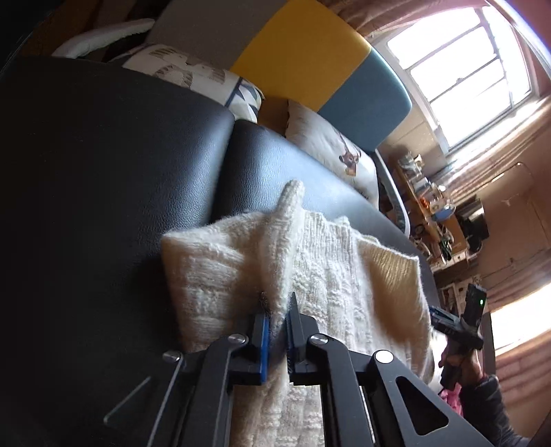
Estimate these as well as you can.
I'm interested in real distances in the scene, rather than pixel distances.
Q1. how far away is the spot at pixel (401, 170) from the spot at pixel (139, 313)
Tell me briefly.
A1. Looks like 58.0in.

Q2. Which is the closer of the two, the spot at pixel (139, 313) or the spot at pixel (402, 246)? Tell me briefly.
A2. The nearer one is the spot at pixel (139, 313).

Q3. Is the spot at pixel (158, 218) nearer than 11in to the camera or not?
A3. yes

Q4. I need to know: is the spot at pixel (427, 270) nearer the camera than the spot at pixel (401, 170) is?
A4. yes

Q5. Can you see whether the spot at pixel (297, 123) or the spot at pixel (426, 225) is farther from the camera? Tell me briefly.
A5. The spot at pixel (426, 225) lies farther out.

